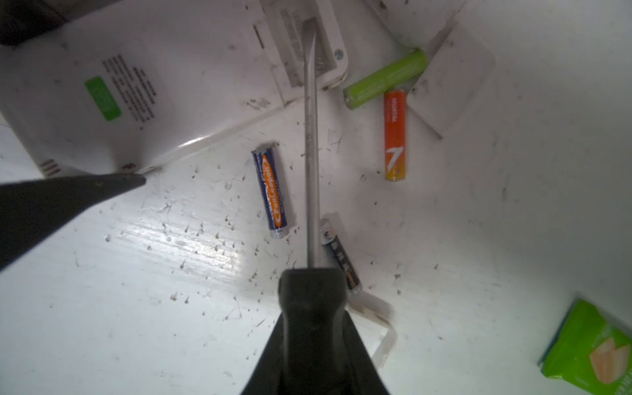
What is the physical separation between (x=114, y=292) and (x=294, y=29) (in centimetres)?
15.0

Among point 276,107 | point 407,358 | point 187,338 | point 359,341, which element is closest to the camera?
point 359,341

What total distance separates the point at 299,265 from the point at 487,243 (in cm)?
11.7

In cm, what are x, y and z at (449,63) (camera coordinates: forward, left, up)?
(11.6, -7.0, 6.4)

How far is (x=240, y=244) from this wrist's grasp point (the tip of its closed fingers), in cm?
5.2

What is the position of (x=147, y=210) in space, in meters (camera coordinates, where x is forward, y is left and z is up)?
(0.110, 0.083, -0.008)

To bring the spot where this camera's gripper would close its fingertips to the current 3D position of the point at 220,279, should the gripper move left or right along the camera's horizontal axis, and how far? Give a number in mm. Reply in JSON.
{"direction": "left", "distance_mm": 50}

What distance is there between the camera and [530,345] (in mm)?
154

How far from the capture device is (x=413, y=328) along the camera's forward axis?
0.140 metres

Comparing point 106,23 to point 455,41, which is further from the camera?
point 455,41

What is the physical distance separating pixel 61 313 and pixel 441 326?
0.699 ft

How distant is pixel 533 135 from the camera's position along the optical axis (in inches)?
5.20

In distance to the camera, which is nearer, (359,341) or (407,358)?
(359,341)

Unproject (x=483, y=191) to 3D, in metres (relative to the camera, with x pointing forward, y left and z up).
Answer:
(0.133, -0.101, 0.001)

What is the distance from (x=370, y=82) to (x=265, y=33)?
2.01 inches

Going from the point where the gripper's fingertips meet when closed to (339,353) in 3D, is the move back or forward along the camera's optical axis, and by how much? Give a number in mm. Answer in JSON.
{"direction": "back", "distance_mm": 31}

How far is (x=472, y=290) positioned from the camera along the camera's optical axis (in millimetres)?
142

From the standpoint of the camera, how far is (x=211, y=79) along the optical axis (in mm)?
92

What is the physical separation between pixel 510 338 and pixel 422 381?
0.218 feet

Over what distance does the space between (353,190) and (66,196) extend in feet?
0.358

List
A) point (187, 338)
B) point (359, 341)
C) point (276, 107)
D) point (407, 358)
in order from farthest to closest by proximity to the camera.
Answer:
1. point (407, 358)
2. point (187, 338)
3. point (276, 107)
4. point (359, 341)

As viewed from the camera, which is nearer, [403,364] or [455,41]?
[455,41]

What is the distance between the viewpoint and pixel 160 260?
114 mm

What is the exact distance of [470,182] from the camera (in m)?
0.131

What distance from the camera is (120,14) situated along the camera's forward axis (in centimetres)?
8.4

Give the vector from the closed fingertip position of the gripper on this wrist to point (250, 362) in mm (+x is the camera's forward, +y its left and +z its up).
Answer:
(34, 37, -41)

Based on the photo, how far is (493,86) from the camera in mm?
124
